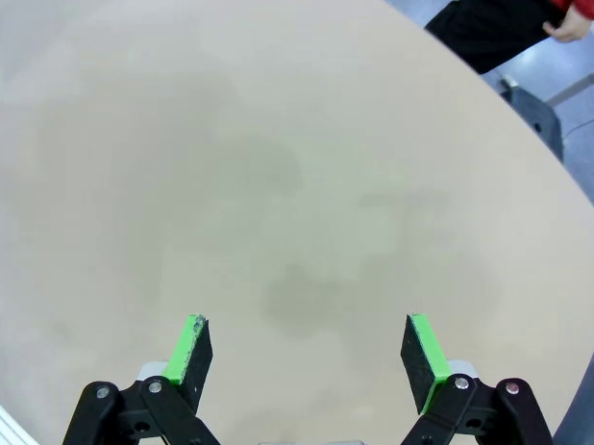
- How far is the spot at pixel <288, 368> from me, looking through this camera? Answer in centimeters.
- Its depth is about 26.9 cm.
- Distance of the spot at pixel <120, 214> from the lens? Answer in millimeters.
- About 266 mm from the camera.
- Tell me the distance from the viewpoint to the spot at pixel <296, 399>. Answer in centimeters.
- About 26.6 cm from the camera.
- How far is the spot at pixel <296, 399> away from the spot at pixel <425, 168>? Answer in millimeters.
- Approximately 238 mm.
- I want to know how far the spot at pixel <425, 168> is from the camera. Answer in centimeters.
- About 31.1 cm from the camera.
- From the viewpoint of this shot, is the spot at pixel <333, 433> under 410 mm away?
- Yes.
